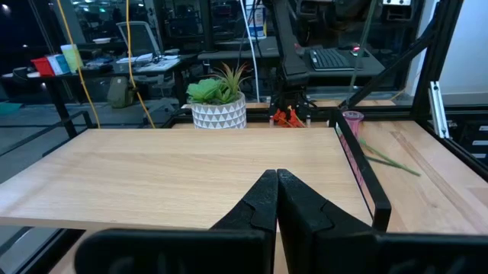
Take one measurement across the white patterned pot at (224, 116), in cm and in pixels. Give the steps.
True size: about 12.6 cm
Opposite edges: (192, 110), (245, 110)
Size in the image = 245 - 192 = 53 px
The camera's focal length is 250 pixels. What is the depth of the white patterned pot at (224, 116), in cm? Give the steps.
Distance from the camera = focal length * true size / size in the image = 250 * 12.6 / 53 = 59.4 cm
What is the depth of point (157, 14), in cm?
294.1
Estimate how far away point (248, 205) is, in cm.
7.2
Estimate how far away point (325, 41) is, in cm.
52.0
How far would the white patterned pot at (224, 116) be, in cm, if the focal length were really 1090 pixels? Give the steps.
Distance from the camera = focal length * true size / size in the image = 1090 * 12.6 / 53 = 259.1 cm
